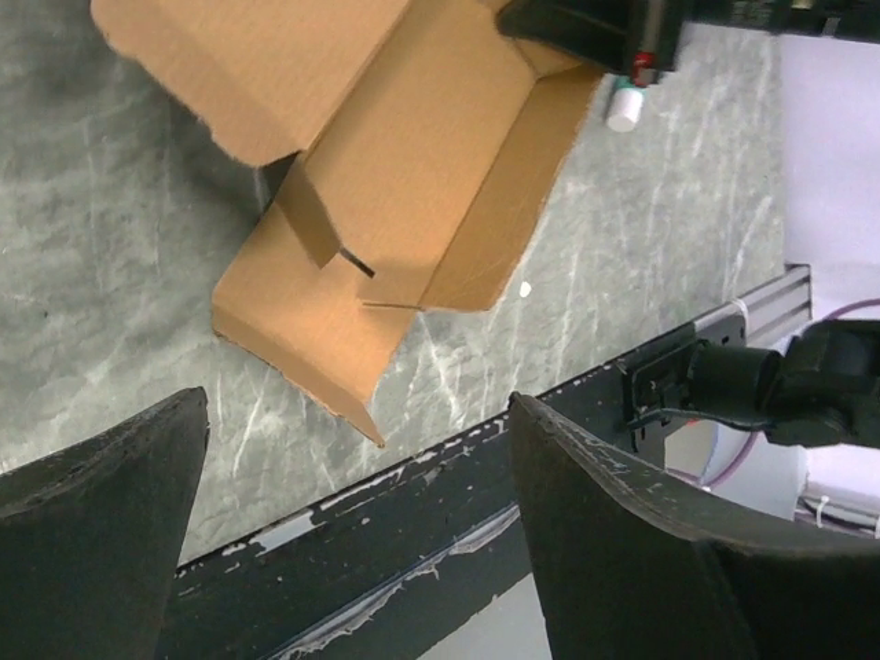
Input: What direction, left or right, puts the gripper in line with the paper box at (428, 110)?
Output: right
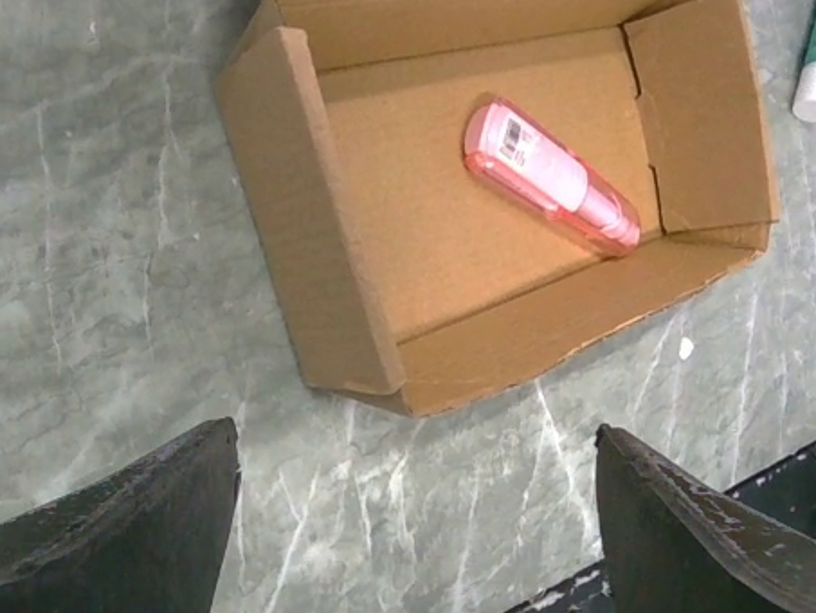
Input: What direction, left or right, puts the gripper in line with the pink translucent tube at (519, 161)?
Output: right
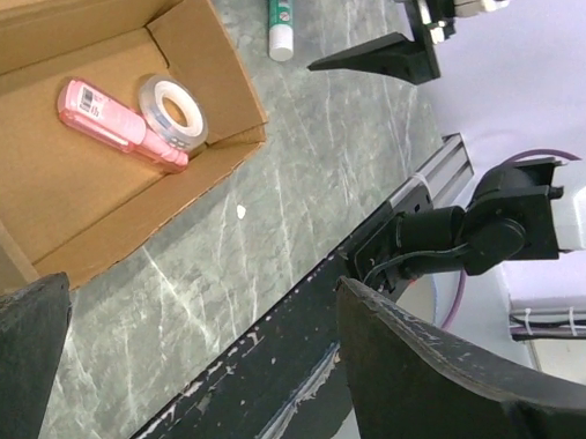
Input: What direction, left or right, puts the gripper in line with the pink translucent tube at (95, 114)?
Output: left
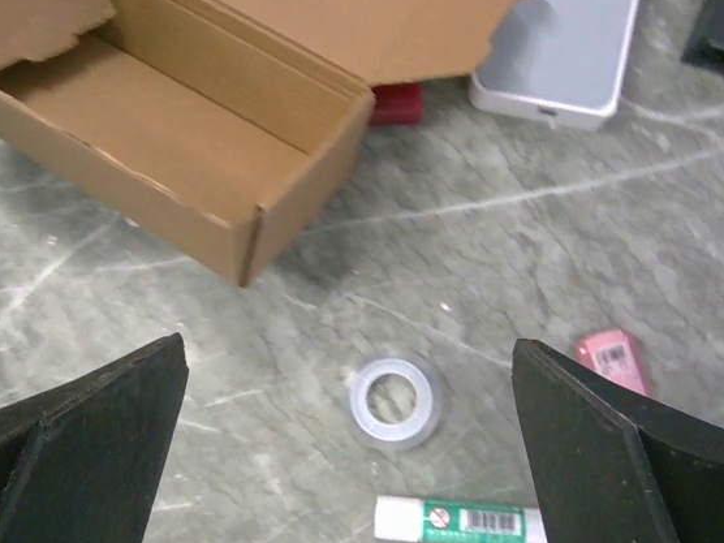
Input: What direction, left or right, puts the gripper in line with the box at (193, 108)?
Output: left
